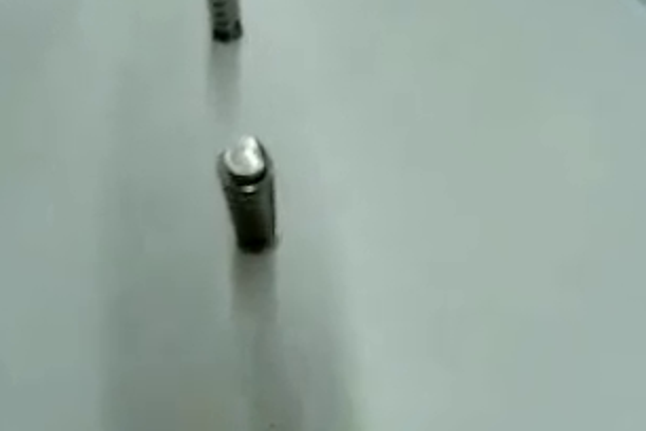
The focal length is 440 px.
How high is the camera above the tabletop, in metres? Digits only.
0.158

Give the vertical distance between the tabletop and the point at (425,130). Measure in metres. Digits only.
0.000

